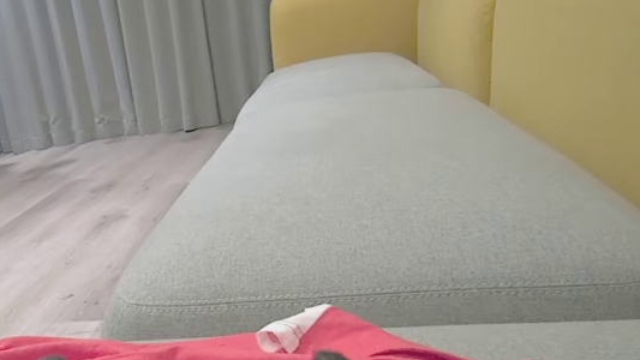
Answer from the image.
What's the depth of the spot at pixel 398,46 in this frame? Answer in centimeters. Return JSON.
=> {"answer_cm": 269.4}
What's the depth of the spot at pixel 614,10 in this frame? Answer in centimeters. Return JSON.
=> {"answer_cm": 87.0}
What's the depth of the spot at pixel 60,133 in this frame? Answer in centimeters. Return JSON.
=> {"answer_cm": 369.9}
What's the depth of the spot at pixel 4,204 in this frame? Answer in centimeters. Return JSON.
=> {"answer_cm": 238.4}
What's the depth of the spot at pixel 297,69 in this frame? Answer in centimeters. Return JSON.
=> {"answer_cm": 240.4}
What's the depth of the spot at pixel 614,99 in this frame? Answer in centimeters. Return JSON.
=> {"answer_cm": 85.0}
